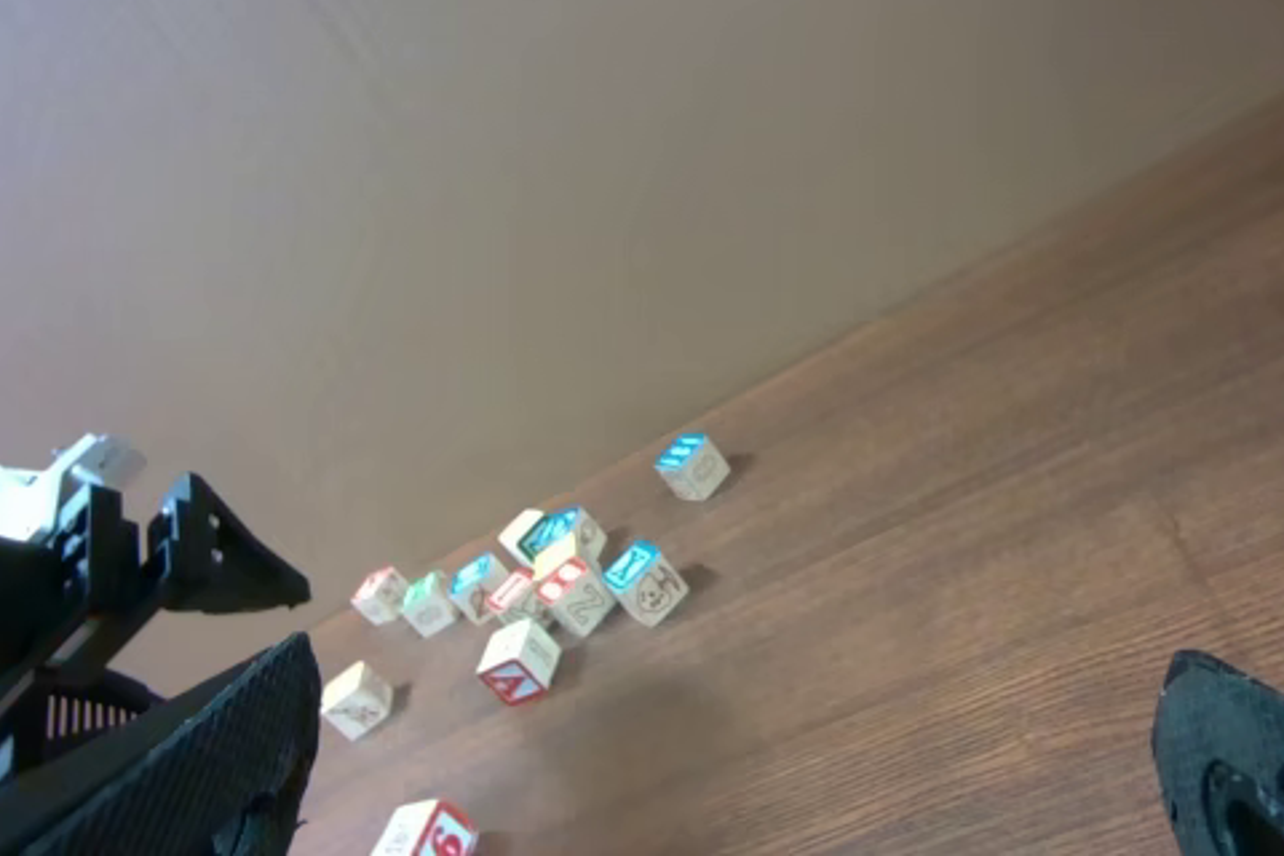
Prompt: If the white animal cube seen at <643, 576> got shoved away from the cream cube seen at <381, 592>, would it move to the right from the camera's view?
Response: yes

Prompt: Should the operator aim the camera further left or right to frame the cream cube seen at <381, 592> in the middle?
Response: left

